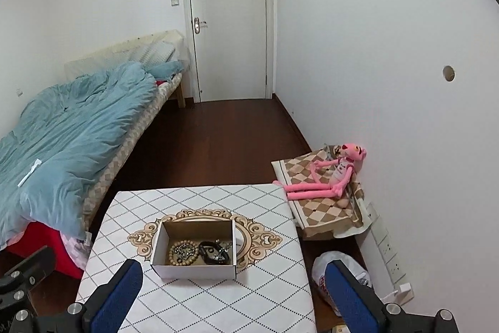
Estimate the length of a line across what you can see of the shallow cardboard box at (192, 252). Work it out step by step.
True span ≈ 13.8 cm
Edges: (192, 220), (193, 279)
Span in the image = √((193 - 192)² + (279 - 220)²) = 59 px
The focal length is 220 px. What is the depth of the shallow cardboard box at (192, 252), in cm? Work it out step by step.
Depth = focal length · true span / span in the image = 220 · 13.8 / 59 = 51.5 cm
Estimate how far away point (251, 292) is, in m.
0.448
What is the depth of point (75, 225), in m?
0.557
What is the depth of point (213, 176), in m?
1.443
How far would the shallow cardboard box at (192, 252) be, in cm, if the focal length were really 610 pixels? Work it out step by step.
Depth = focal length · true span / span in the image = 610 · 13.8 / 59 = 142.7 cm
